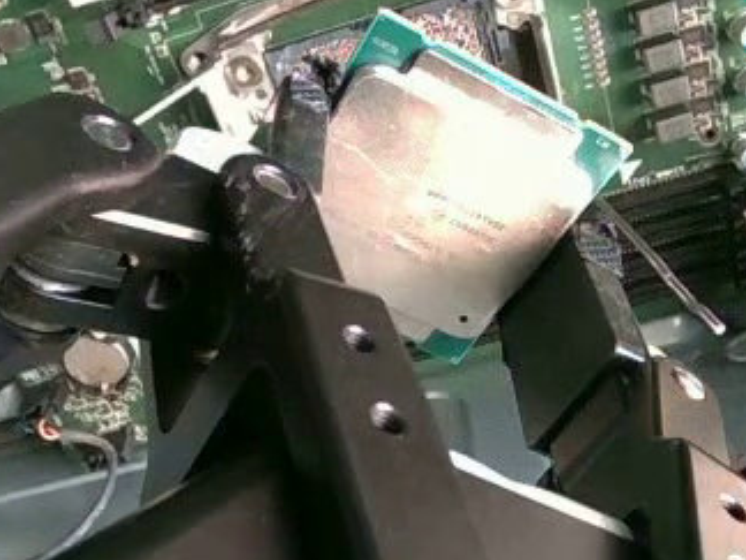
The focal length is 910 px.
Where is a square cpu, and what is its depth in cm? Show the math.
Position in the image: (457, 194)
Edge pixels: (328, 136), (544, 255)
Size in the image = √((544 - 328)² + (255 - 136)²) = 247 px
Real size ≈ 3.9 cm
Depth = focal length · real size / size in the image = 910 · 3.9 / 247 = 14.4 cm
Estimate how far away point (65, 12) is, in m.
0.233
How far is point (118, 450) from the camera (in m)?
0.302
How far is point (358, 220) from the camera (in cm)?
14.6
